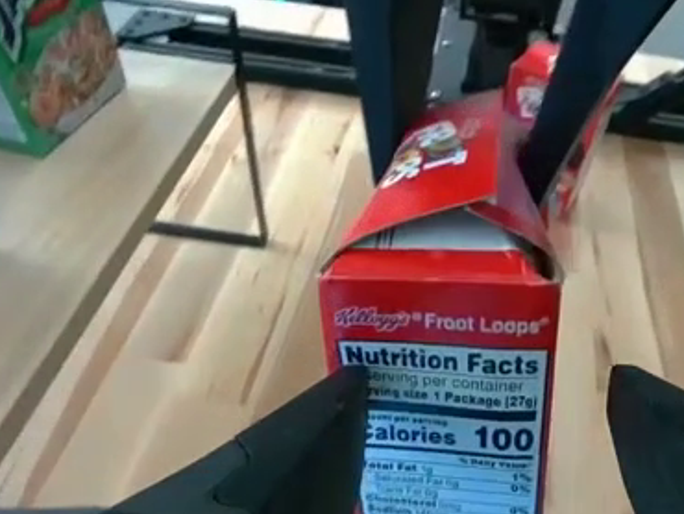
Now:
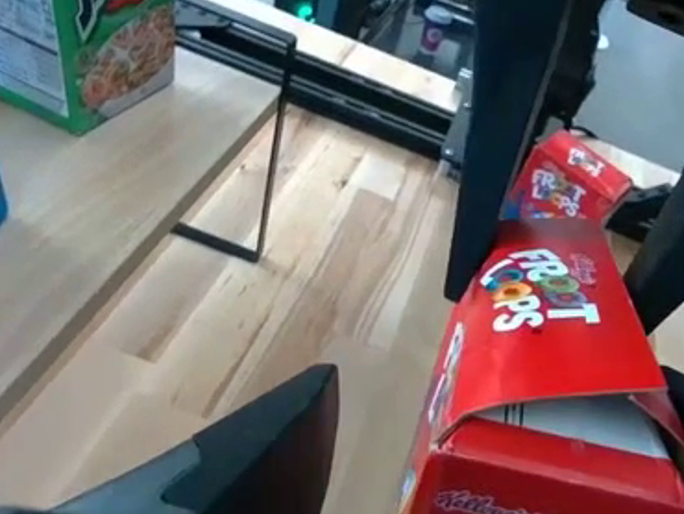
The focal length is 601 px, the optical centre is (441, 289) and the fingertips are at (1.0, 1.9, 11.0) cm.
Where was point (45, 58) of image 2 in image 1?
out of view
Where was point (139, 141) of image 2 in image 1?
[103, 149]
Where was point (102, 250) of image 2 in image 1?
[82, 261]
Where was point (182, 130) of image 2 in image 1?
[143, 129]
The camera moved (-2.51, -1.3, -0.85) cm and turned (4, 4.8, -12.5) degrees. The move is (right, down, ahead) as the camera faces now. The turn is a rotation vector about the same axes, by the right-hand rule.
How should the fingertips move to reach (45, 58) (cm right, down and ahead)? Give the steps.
In image 1: out of view, so can't triangulate
Depth ≈ 25.0 cm
Right of the camera ≈ -16.7 cm
Down from the camera ≈ -9.8 cm
From the fingertips = (right, down, depth) - fingertips = (-16.7, -9.8, 25.0) - (1.0, 1.9, 11.0) = (-17.7, -11.7, 14.0) cm
Is that point where the fingertips would close? no
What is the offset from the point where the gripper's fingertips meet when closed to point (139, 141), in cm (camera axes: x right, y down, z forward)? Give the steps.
In image 1: (103, 149)
Lens distortion: small
With the camera's turn undone = (103, 149) rotated by (-4, -4.8, 12.5) degrees = (77, 109)
Shift in x = 77 - 139 = -62 px
Pixels from centre = 77 - 441 = -364 px
Depth = (focal length * move right - pixels from centre * move ahead) / shift = (601 * (-2.51) - (-364) * (-0.85)) / (-62) = (-1508.51 - 309.4) / (-62) = -1817.91 / (-62) = 29.3 cm
Right of the camera = (x - centre x) * depth / focal length = (139 - 441) * 29.3 / 601 = -14.7 cm
Down from the camera = (y - centre y) * depth / focal length = (141 - 289) * 29.3 / 601 = -7.2 cm
From the fingertips = (right, down, depth) - fingertips = (-14.7, -7.2, 29.3) - (1.0, 1.9, 11.0) = (-15.7, -9.1, 18.3) cm
Is that point where the fingertips would close? no
